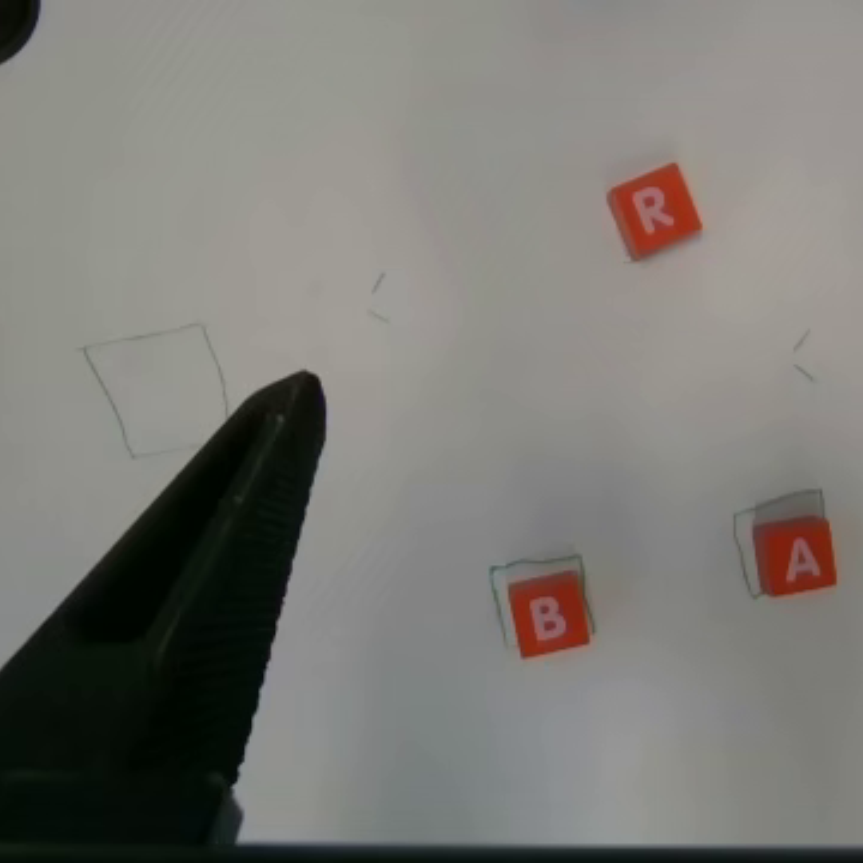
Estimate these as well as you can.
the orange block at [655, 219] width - 30mm
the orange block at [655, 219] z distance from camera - 317mm
